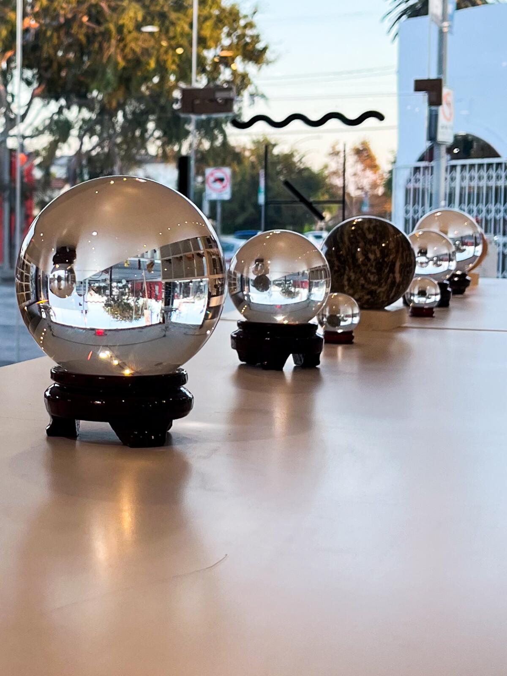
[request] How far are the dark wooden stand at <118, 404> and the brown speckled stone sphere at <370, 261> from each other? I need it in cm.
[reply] 52.1 centimeters
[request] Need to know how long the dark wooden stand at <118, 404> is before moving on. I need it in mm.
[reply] 119 millimeters
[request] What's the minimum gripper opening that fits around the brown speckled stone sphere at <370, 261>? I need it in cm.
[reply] 10.7 centimeters
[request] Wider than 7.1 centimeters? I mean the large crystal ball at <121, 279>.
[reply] Yes
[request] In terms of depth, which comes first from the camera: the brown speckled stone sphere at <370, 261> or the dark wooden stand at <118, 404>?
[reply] The dark wooden stand
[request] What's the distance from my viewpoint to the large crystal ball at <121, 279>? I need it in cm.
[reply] 112.4 centimeters
